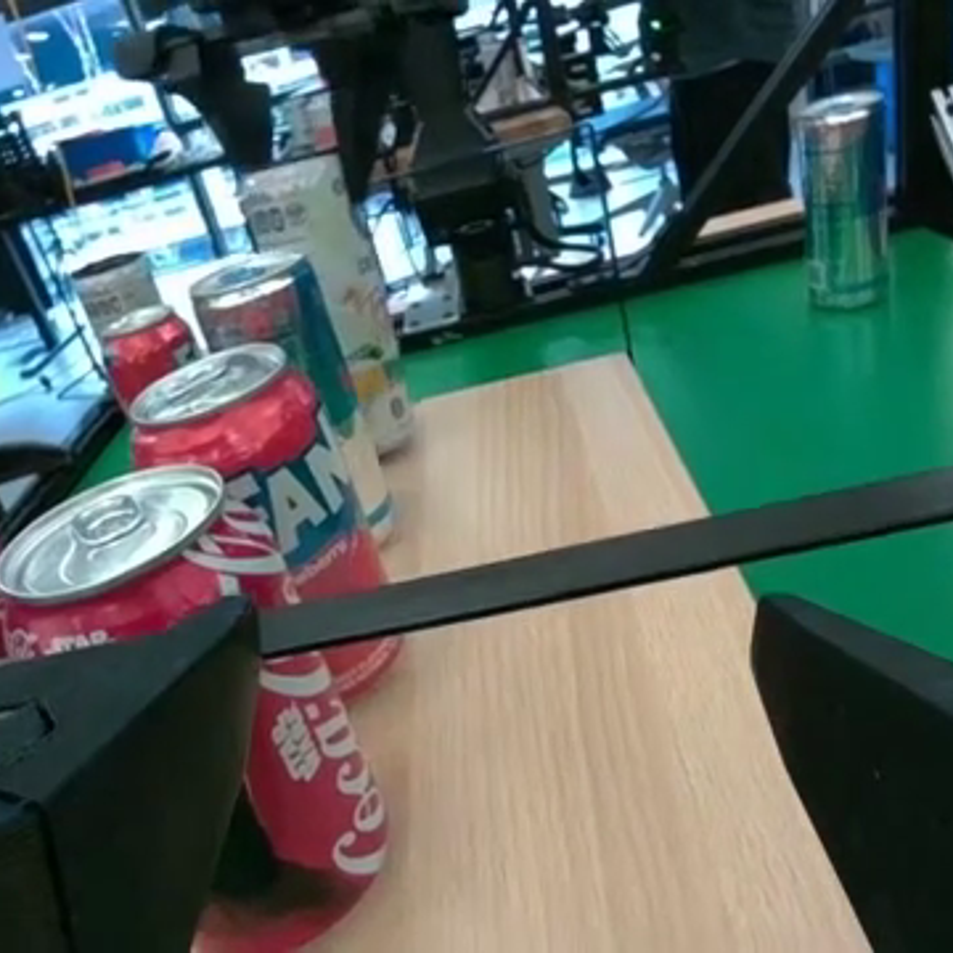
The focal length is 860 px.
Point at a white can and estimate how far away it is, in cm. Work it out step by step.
Position in the image: (295, 202)
Opposite edges: (283, 167), (395, 448)
Span in pixels = sqrt((395 - 283)**2 + (448 - 167)**2) = 302 px
True span ~ 15.7 cm
Distance = focal length * true span / span in pixels = 860 * 15.7 / 302 = 44.7 cm
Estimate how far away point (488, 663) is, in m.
0.305
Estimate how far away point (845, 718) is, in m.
0.086
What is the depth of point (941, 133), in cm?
68.3
